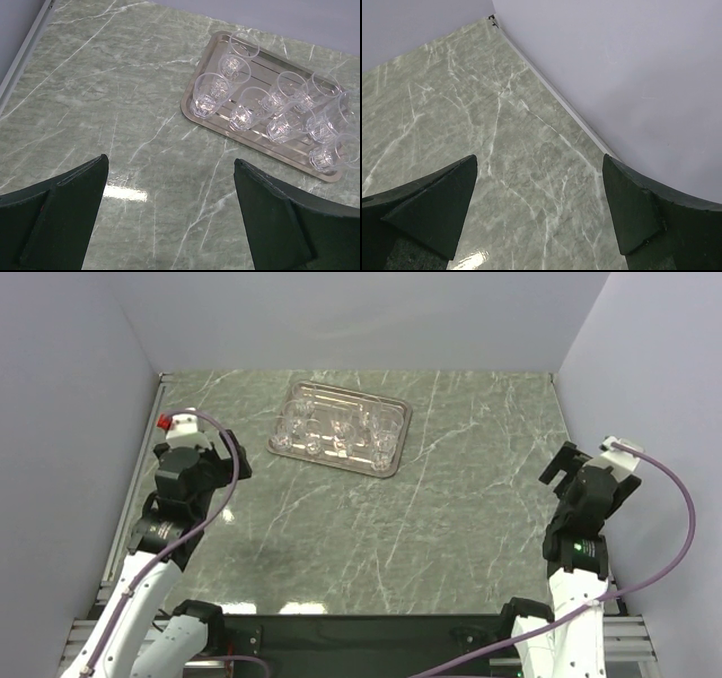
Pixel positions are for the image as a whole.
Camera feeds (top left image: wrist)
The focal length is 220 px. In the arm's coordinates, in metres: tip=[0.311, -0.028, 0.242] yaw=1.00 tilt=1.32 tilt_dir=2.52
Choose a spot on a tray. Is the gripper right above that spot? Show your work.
Tray: pixel (186, 107)
Where the gripper would land: (148, 205)
Error right in the image: about 0.059 m
Error up in the image: about 0.183 m
Image right, in the arm's axes = (cos(yaw), sin(yaw)) = (cos(1.00), sin(1.00)) = (0.540, 0.841)
Image up, in the arm's axes = (-sin(yaw), cos(yaw)) = (-0.841, 0.540)
Move = error right * image right + error up * image up = 0.059 * (0.540, 0.841) + 0.183 * (-0.841, 0.540) = (-0.122, 0.148) m
Goal = tip + move = (0.311, -0.028) + (-0.122, 0.148) = (0.189, 0.120) m
Length of the move = sqrt((-0.122)^2 + 0.148^2) = 0.192 m
Lined up (within 0.02 m)? 0.192 >= 0.02, so no
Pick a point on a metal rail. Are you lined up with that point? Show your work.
Metal rail: pixel (25, 53)
Where the gripper would land: (148, 205)
Error right in the image: about -0.259 m
Error up in the image: about 0.271 m
Image right, in the arm's axes = (cos(yaw), sin(yaw)) = (cos(1.00), sin(1.00)) = (0.540, 0.841)
Image up, in the arm's axes = (-sin(yaw), cos(yaw)) = (-0.841, 0.540)
Move = error right * image right + error up * image up = -0.259 * (0.540, 0.841) + 0.271 * (-0.841, 0.540) = (-0.368, -0.071) m
Goal = tip + move = (0.311, -0.028) + (-0.368, -0.071) = (-0.057, -0.099) m
Length of the move = sqrt((-0.368)^2 + (-0.071)^2) = 0.375 m
Lined up (within 0.02 m)? 0.375 >= 0.02, so no
